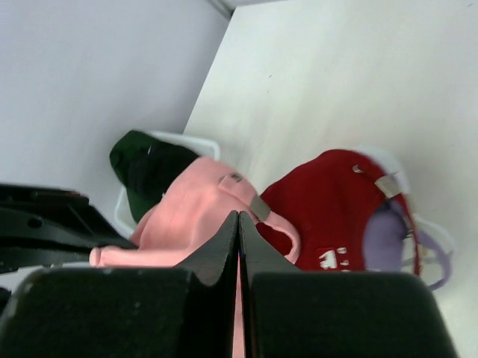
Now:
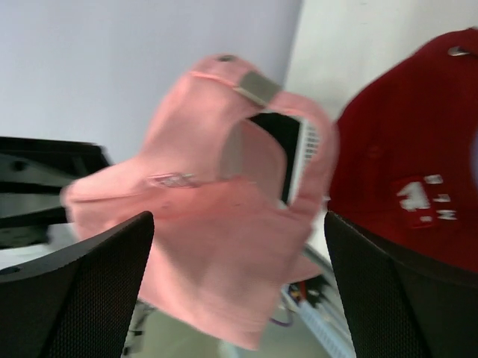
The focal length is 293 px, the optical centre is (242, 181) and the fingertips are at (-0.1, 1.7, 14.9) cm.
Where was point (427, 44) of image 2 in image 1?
[337, 154]
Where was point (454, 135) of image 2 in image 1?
[354, 224]
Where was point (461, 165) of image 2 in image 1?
[357, 243]
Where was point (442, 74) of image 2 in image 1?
[349, 182]
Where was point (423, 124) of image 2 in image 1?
[338, 213]
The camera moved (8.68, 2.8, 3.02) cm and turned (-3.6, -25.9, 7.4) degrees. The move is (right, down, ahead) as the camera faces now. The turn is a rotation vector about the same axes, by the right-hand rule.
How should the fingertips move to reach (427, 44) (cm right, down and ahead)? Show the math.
Same point in image 1: (337, 154)
Lens distortion: small
Without the rotation = (337, 154) rotated by (3.6, 25.9, -7.4) degrees = (518, 97)
Shift in x = 518 - 427 = 91 px
Pixels from centre = 518 - 242 = 276 px
Depth = (focal length · move right - pixels from centre · move ahead) / shift = (293 · 8.68 - 276 · 3.02) / 91 = (2543.24 - 833.52) / 91 = 1709.72 / 91 = 18.8 cm
Right of the camera ≈ 12.1 cm
Down from the camera ≈ -8.9 cm
Offset = (right, down, depth) - fingertips = (12.1, -8.9, 18.8) - (-0.1, 1.7, 14.9) = (12.2, -10.6, 3.9) cm
Would closing now pinch that exact spot? no
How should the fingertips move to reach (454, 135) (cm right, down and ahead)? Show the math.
Same point in image 1: (354, 224)
Lens distortion: small
Without the rotation = (354, 224) rotated by (3.6, 25.9, -7.4) degrees = (558, 187)
Shift in x = 558 - 454 = 104 px
Pixels from centre = 558 - 242 = 316 px
Depth = (focal length · move right - pixels from centre · move ahead) / shift = (293 · 8.68 - 316 · 3.02) / 104 = (2543.24 - 954.32) / 104 = 1588.92 / 104 = 15.3 cm
Right of the camera = (x - centre x) · depth / focal length = (454 - 242) · 15.3 / 293 = 11.1 cm
Down from the camera = (y - centre y) · depth / focal length = (135 - 181) · 15.3 / 293 = -2.4 cm
Offset = (right, down, depth) - fingertips = (11.1, -2.4, 15.3) - (-0.1, 1.7, 14.9) = (11.2, -4.1, 0.4) cm
Would closing now pinch that exact spot? no
